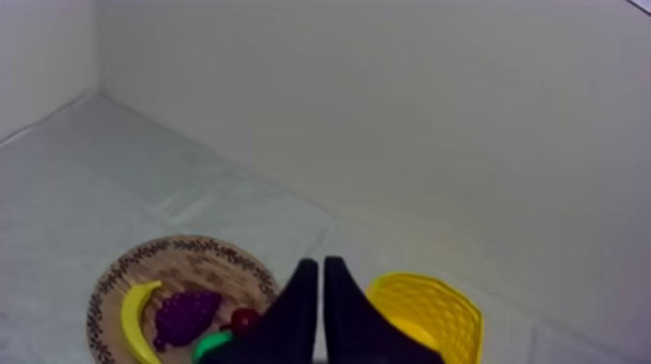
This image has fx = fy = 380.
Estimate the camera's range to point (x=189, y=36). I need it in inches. 25.5 in
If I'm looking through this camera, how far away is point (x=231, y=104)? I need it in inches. 26.9 in
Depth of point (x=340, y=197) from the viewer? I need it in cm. 68.5 cm
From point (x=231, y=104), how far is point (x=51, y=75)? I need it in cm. 50.4 cm
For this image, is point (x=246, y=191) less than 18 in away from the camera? No
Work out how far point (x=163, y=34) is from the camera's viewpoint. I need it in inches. 26.4 in
